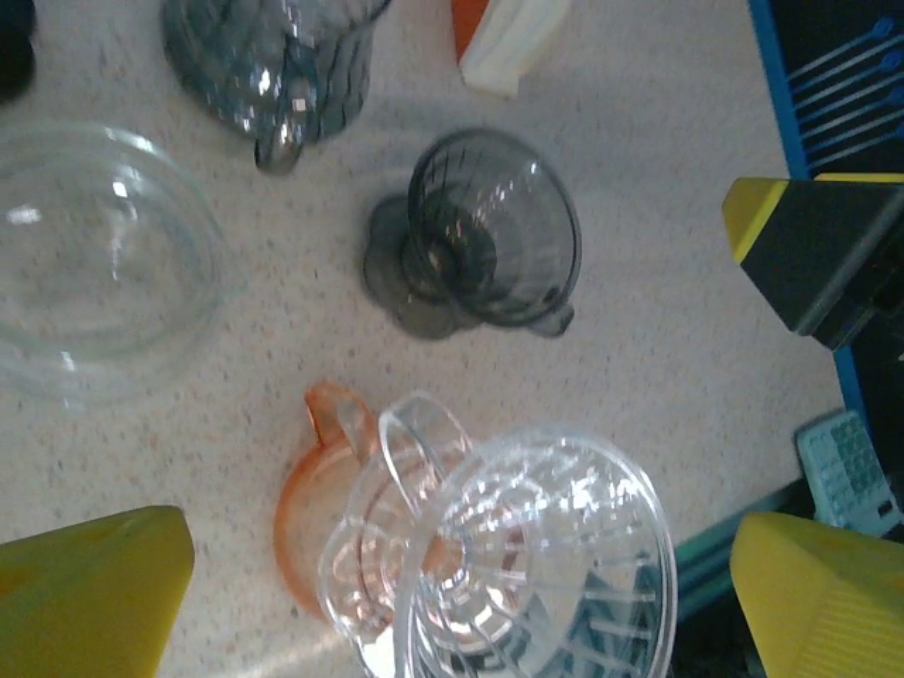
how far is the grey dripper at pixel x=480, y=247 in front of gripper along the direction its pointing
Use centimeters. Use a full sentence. Depth-wise, along the approach, the grey dripper at pixel x=480, y=247 lies in front of the fingers by 25.8 centimeters.
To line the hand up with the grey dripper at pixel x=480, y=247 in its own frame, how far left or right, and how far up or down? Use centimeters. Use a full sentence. The alignment correction needed for the grey dripper at pixel x=480, y=247 in the gripper's own frame is 1.2 centimeters right and 3.1 centimeters down.
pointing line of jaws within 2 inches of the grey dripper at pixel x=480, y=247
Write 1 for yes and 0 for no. 1
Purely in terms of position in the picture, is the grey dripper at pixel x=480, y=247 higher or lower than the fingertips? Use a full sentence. The grey dripper at pixel x=480, y=247 is higher in the picture.
